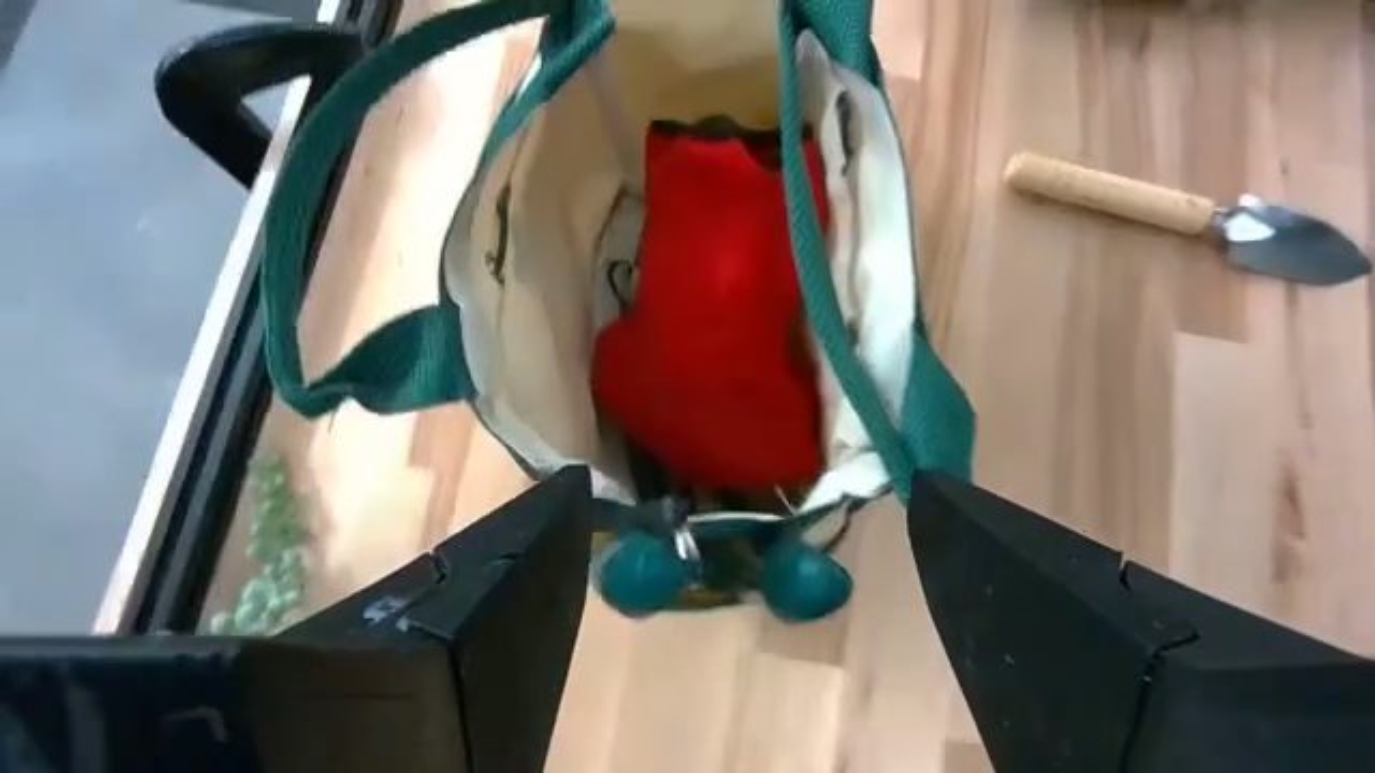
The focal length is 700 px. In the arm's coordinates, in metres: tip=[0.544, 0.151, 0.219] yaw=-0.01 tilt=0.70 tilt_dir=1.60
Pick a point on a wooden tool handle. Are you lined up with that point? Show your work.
Wooden tool handle: pixel (1113, 194)
Going straight down, the gripper lands at: (744, 553)
Error right in the image ≈ 0.182 m
Error up in the image ≈ 0.179 m
Image right, in the arm's axes = (cos(yaw), sin(yaw)) = (cos(-0.01), sin(-0.01)) = (1.000, -0.010)
Image up, in the arm's axes = (-sin(yaw), cos(yaw)) = (0.010, 1.000)
Move = error right * image right + error up * image up = 0.182 * (1.000, -0.010) + 0.179 * (0.010, 1.000) = (0.184, 0.177) m
New position = tip + move = (0.544, 0.151) + (0.184, 0.177) = (0.728, 0.328) m
Length of the move = sqrt(0.184^2 + 0.177^2) = 0.255 m
Lined up (within 0.02 m)? 0.255 >= 0.02, so no
